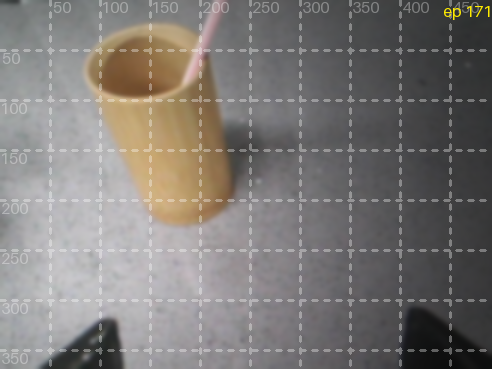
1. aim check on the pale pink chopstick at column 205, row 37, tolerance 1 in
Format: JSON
{"estimate": false}
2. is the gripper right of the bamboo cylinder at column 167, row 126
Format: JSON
{"estimate": true}
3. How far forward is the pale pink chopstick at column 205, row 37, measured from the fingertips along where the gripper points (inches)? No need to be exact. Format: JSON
{"estimate_in": 8}
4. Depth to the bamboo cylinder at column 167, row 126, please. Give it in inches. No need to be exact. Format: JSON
{"estimate_in": 12}
